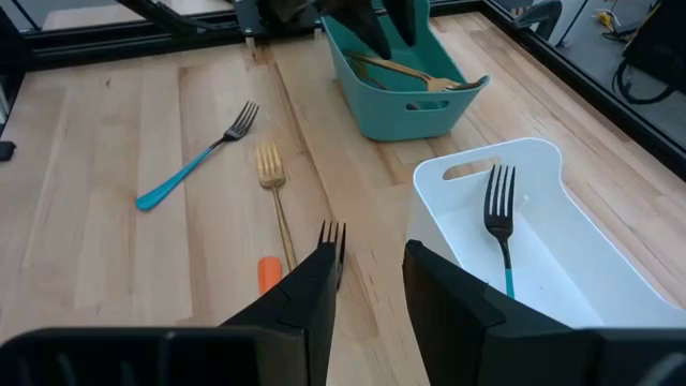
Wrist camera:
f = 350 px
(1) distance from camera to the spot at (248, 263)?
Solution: 0.309 meters
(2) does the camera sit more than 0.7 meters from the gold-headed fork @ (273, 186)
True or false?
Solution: False
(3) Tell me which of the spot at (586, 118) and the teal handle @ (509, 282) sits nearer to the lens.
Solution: The teal handle @ (509, 282)
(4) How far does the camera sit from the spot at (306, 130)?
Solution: 0.418 meters
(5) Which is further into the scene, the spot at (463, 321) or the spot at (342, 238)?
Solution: The spot at (342, 238)
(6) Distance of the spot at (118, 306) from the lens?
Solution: 0.282 meters
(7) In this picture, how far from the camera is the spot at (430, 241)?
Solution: 0.267 meters
